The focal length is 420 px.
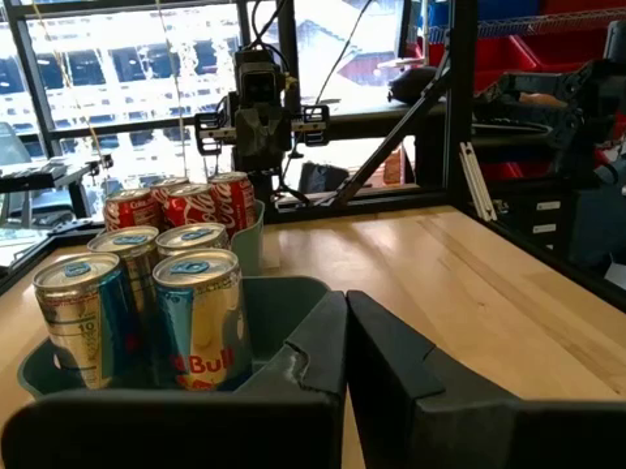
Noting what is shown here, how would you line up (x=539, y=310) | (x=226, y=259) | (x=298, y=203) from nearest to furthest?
(x=226, y=259) < (x=539, y=310) < (x=298, y=203)

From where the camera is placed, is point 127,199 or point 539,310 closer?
point 539,310

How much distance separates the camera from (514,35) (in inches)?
98.93

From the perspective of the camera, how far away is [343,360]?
7.1 centimetres

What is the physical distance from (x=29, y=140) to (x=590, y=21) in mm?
4094

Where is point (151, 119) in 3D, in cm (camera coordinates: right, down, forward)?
(-131.5, -94.1, 338.3)

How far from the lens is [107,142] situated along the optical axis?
3.365 m

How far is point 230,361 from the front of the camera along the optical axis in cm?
25.8

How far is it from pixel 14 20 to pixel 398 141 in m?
3.710

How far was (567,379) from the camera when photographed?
0.349m

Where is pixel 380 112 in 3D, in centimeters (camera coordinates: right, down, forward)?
(17.2, -31.5, 110.4)

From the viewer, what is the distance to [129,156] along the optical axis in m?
3.434

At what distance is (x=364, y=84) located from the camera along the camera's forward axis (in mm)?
2773

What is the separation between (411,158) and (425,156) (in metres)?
0.051

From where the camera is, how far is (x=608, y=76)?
2.402 feet

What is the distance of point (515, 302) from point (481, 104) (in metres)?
0.680

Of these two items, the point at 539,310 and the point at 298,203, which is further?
the point at 298,203

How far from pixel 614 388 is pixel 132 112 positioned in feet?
11.939

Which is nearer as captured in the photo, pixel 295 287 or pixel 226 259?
pixel 226 259

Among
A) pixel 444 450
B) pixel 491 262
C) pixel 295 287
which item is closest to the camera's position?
pixel 444 450

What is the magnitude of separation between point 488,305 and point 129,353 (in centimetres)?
36.6

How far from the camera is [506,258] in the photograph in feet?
1.907

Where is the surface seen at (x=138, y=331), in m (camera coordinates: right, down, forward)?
(-0.123, 0.069, 0.292)
